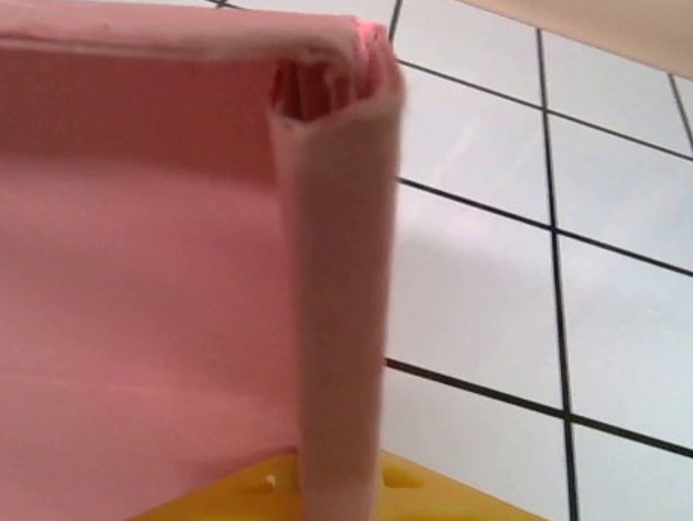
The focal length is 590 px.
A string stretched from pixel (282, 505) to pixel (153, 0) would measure 32.1 cm.
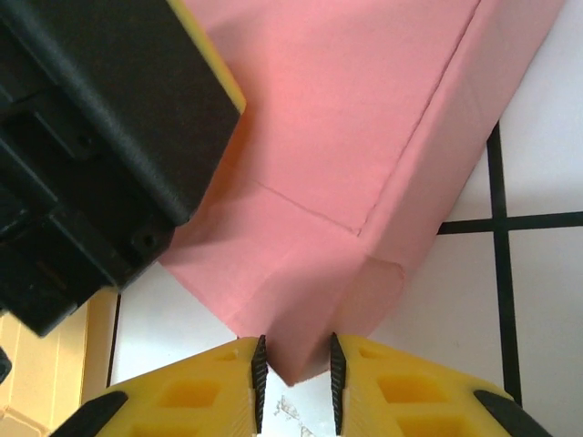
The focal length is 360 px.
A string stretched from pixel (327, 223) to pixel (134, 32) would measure 6.3 cm.
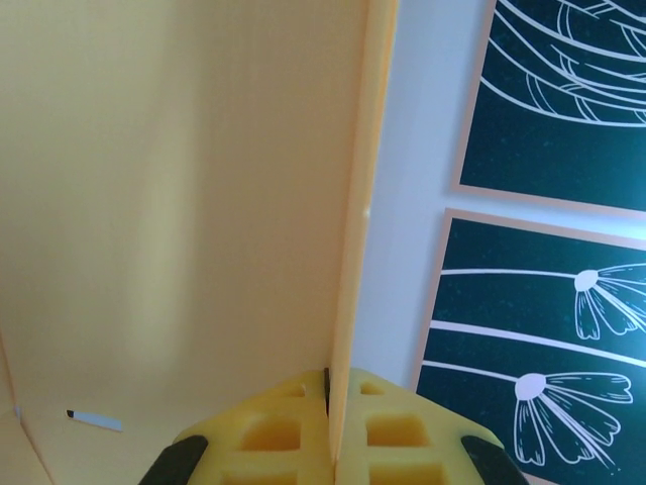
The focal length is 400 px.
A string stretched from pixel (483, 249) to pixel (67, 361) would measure 47.9 cm.
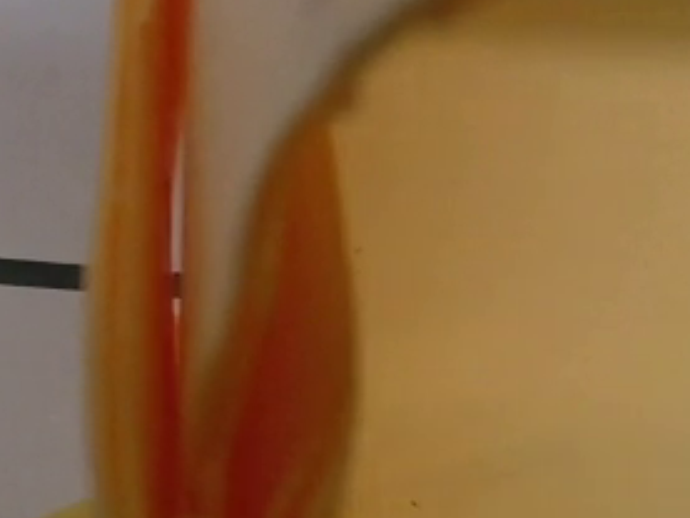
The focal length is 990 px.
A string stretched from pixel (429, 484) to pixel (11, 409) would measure 6.0 cm.
